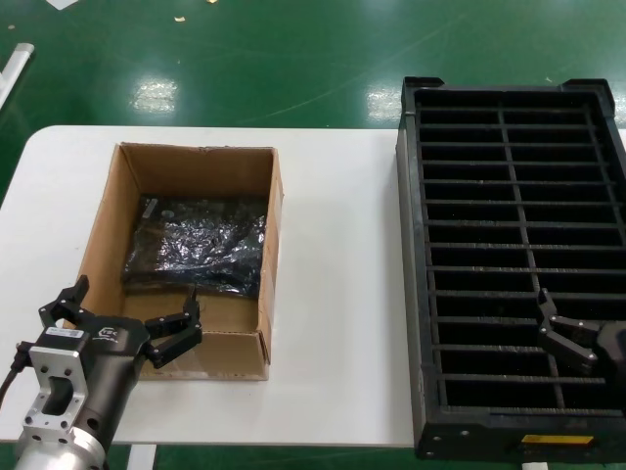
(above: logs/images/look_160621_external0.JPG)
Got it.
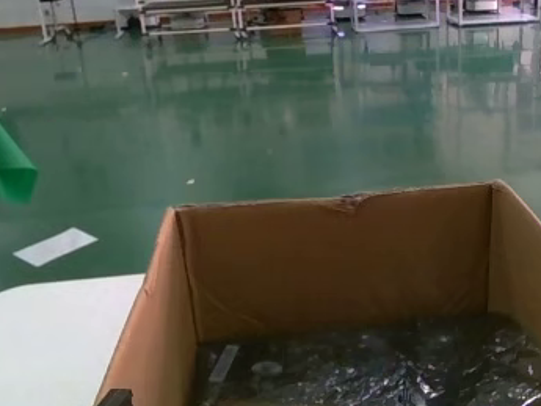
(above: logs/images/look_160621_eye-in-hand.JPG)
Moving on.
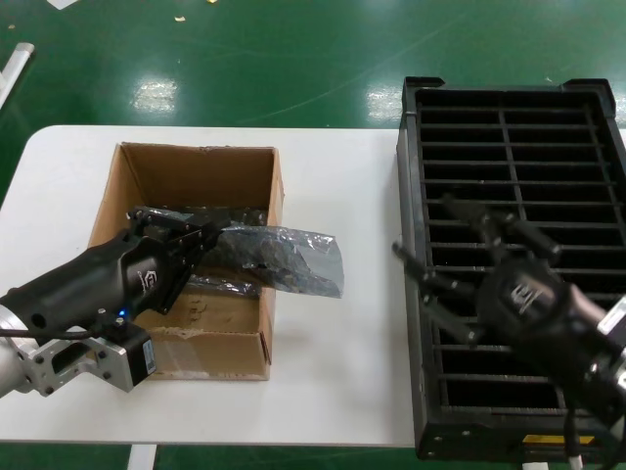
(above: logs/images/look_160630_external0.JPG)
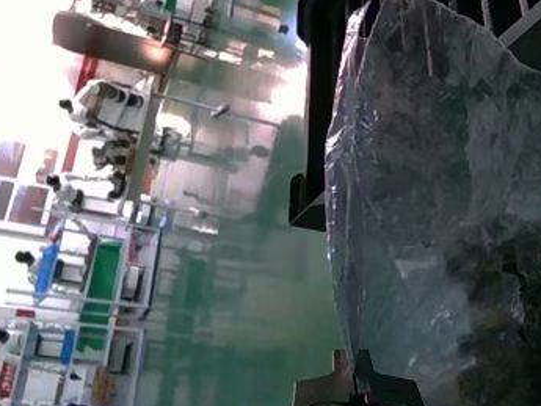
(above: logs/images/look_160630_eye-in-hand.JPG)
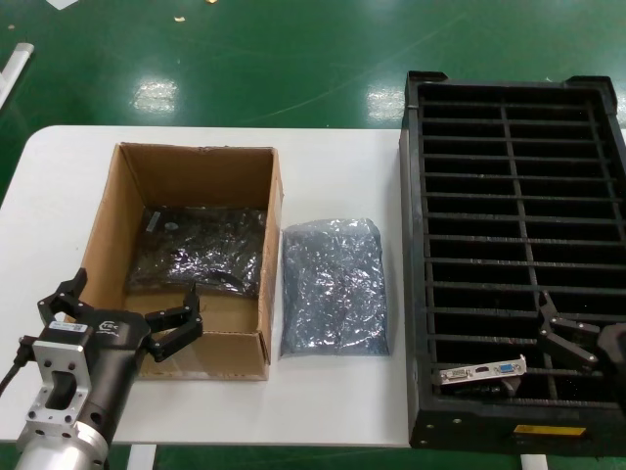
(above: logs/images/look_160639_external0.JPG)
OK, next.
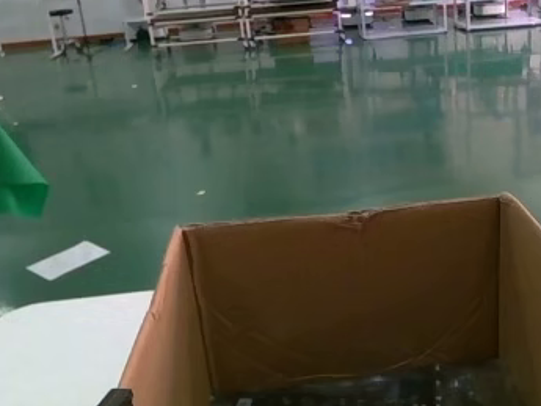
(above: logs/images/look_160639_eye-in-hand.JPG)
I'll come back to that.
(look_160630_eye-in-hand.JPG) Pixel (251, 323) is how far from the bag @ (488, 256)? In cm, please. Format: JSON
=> {"estimate_cm": 350.8}
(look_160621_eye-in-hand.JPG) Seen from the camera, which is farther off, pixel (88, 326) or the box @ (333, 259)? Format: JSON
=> {"estimate": "pixel (88, 326)"}
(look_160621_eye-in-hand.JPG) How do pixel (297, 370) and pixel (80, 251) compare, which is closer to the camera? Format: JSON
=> {"estimate": "pixel (297, 370)"}
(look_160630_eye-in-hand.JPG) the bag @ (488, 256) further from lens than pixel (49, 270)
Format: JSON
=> {"estimate": false}
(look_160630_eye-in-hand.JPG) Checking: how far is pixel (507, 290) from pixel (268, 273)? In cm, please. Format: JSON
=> {"estimate_cm": 338.3}
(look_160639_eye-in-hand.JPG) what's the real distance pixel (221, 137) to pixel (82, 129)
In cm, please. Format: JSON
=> {"estimate_cm": 109.2}
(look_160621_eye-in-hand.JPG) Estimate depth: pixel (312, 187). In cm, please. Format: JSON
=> {"estimate_cm": 288.7}
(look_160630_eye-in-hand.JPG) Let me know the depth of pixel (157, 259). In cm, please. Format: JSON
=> {"estimate_cm": 652.1}
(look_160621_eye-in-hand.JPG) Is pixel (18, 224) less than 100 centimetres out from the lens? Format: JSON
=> {"estimate": false}
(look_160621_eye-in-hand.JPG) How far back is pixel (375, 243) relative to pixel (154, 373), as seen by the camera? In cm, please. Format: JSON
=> {"estimate_cm": 8.5}
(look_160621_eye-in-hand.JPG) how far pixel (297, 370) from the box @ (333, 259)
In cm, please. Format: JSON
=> {"estimate_cm": 9.3}
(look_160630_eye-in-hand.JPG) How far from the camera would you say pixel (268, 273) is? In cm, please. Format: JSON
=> {"estimate_cm": 354.5}
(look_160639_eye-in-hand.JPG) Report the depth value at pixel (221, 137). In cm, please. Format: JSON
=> {"estimate_cm": 388.8}
